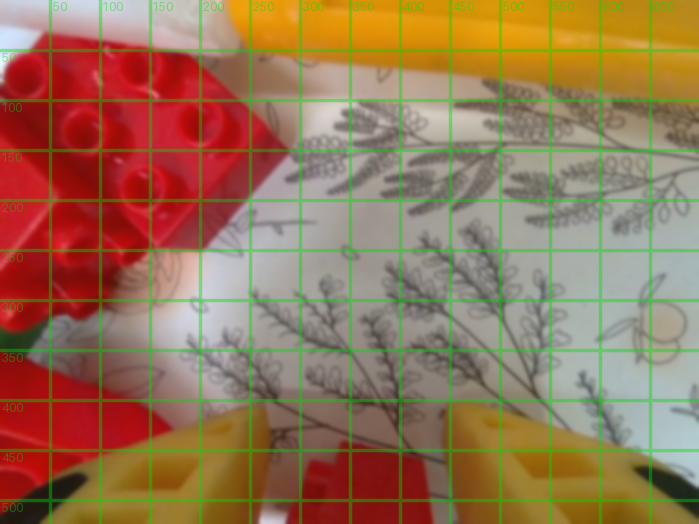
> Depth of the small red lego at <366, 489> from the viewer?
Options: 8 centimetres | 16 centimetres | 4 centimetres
8 centimetres
